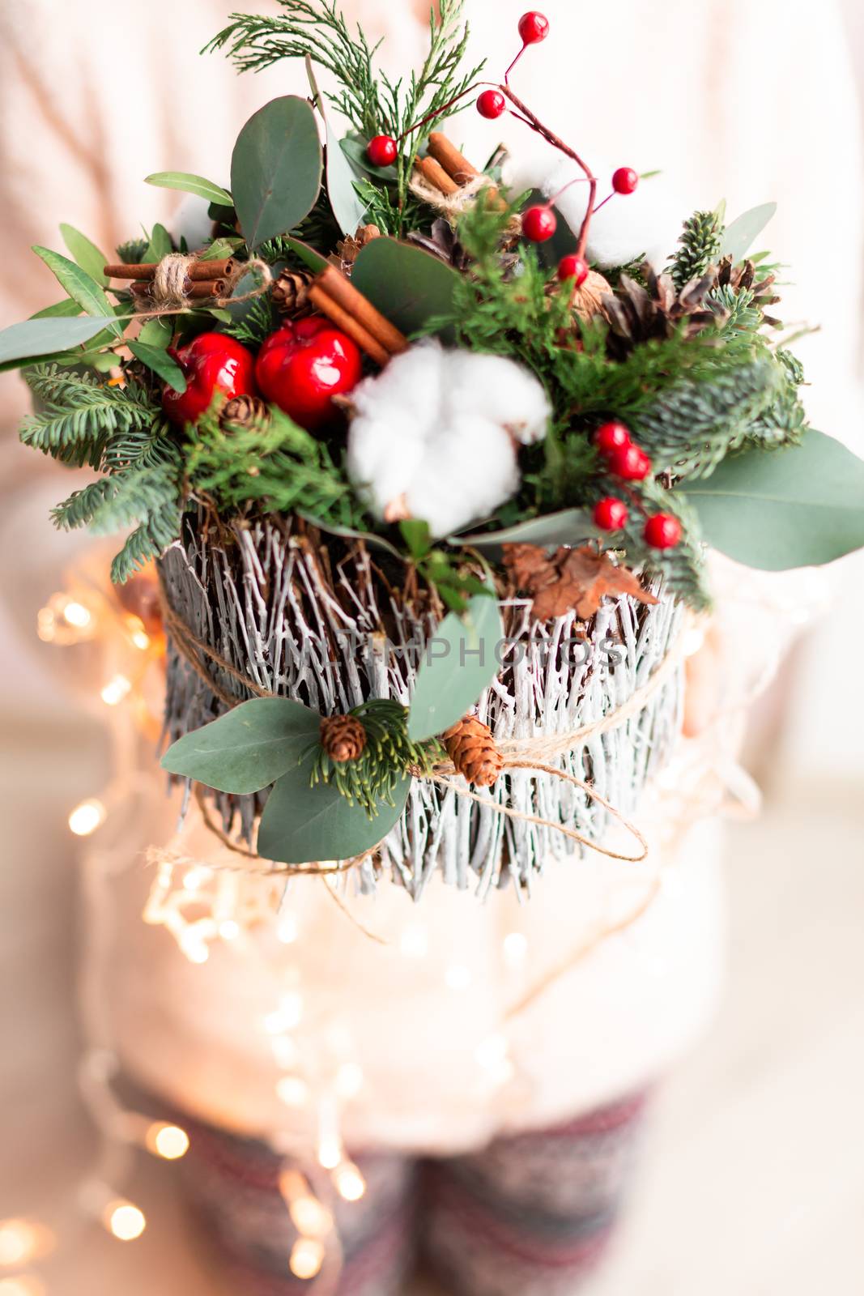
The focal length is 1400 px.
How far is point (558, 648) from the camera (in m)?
0.58
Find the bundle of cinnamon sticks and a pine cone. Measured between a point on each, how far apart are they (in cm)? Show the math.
Bundle of cinnamon sticks: at (192, 283), depth ~ 58.2 cm
Pine cone: at (660, 309), depth ~ 52.4 cm
Gap in the image plane ~ 18.7 cm
Depth gap = 58.2 - 52.4 = 5.8 cm
Straight-line distance = sqrt(gap in the image plane**2 + depth gap**2) = sqrt(18.7**2 + 5.8**2) = 19.6 cm
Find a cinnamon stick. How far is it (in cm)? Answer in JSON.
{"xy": [190, 272], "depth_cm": 58.4}
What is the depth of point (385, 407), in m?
0.52
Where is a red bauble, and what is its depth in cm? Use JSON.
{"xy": [307, 369], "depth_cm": 52.8}
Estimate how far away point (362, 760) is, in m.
0.56
